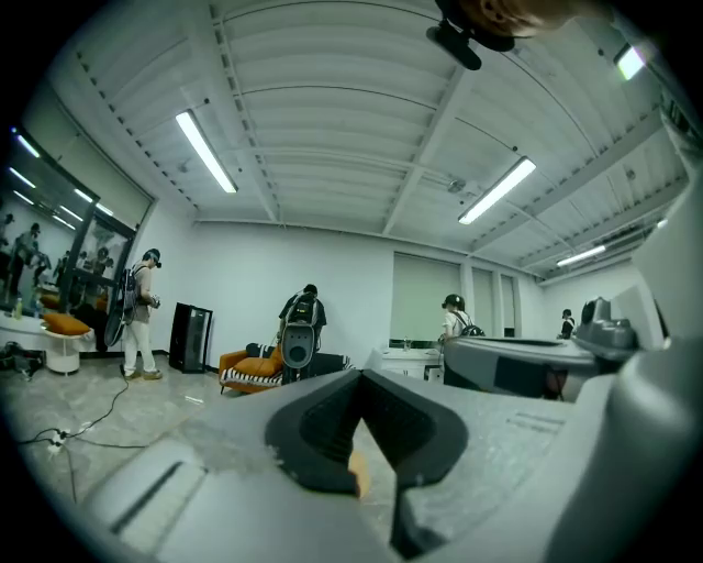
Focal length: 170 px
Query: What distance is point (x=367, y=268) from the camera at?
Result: ~267.2 centimeters
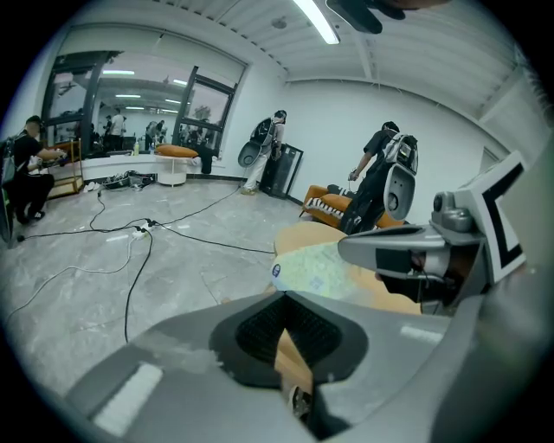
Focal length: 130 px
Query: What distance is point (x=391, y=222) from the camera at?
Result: ~148.3 centimeters
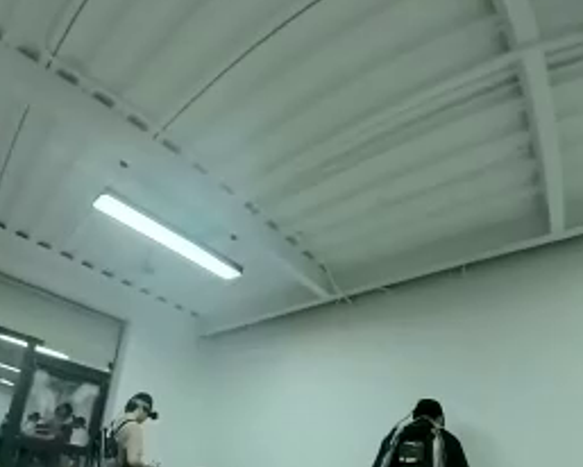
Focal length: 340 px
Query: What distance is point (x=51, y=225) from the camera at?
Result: ~270.0 centimeters
